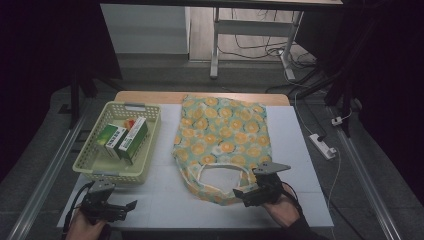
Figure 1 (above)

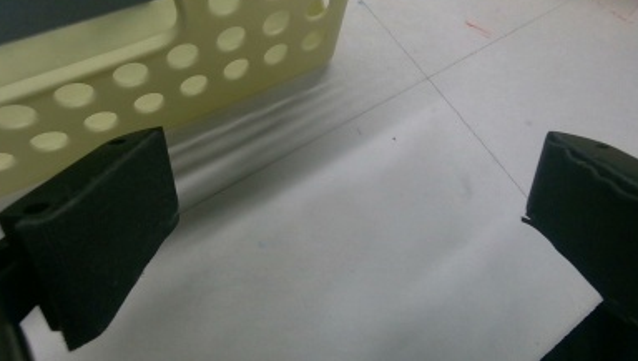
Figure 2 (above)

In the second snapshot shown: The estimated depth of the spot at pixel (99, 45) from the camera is 147 mm.
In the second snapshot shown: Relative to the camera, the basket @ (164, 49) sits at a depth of 102 mm.
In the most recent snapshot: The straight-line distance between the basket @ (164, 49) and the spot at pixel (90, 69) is 20 mm.
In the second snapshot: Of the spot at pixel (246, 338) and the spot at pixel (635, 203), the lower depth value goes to the spot at pixel (635, 203).
